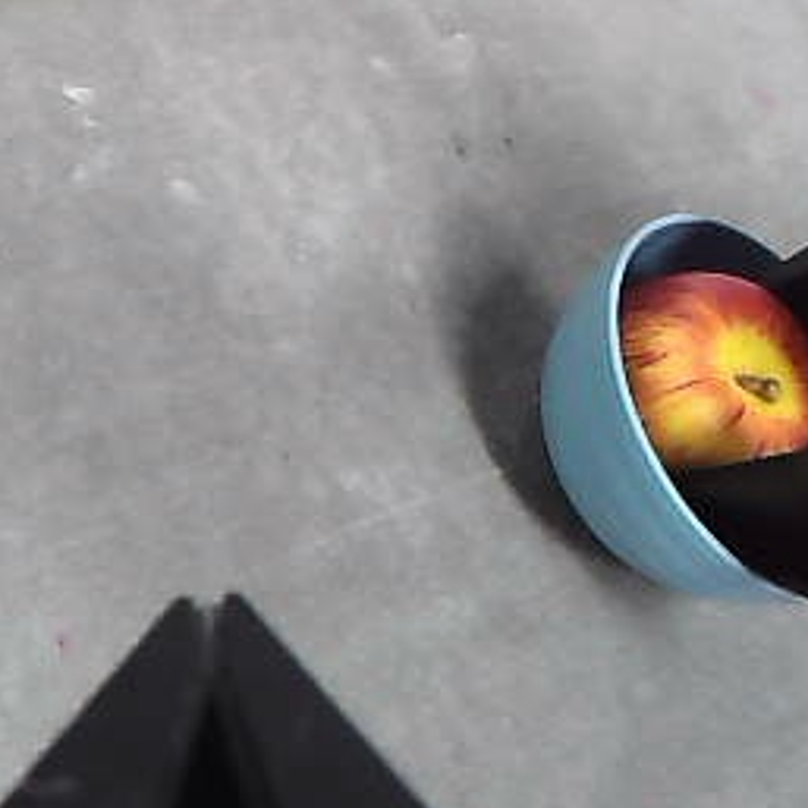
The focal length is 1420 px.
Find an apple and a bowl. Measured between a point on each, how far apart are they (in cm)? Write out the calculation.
Apple: pixel (724, 372), depth ≈ 40.5 cm
Bowl: pixel (589, 419), depth ≈ 39.4 cm
Gap in the image plane ≈ 4.3 cm
Depth gap = 40.5 − 39.4 = 1.1 cm
Straight-line distance = √(gap in the image plane² + depth gap²) = √(4.3² + 1.1²) = 4.4 cm
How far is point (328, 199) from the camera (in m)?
0.47
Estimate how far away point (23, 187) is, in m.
0.42
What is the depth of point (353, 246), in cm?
46.3
